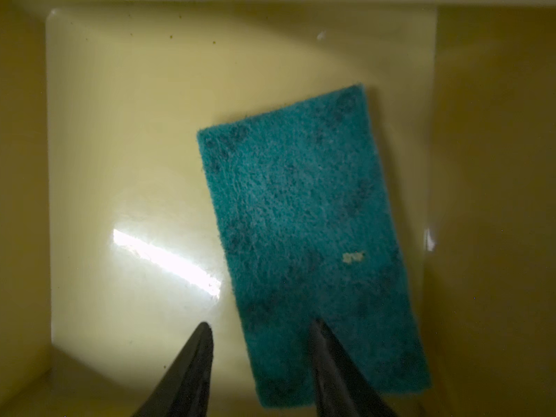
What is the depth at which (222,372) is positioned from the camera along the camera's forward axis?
0.388ft

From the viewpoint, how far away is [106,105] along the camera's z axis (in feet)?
0.372

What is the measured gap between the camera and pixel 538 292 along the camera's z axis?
0.245 feet

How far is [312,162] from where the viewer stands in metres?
0.092

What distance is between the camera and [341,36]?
0.363 feet

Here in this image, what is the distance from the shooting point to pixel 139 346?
11.8 centimetres

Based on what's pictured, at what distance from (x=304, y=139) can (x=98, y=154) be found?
0.107 meters

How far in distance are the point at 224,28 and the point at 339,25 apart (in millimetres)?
55

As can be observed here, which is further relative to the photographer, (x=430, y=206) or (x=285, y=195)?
(x=430, y=206)

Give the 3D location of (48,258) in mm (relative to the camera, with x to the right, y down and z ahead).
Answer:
(-120, 24, 114)

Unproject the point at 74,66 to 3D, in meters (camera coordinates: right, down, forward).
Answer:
(-0.104, -0.068, 0.110)

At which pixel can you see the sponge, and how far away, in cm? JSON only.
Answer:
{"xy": [302, 217], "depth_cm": 9.3}

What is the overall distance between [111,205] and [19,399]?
9.2 cm

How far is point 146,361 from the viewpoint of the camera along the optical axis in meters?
0.118

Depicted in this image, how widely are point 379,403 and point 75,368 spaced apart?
0.148 meters

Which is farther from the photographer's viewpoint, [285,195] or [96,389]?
[96,389]

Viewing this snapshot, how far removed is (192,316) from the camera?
118 mm

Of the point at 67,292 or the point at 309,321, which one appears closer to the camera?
the point at 309,321
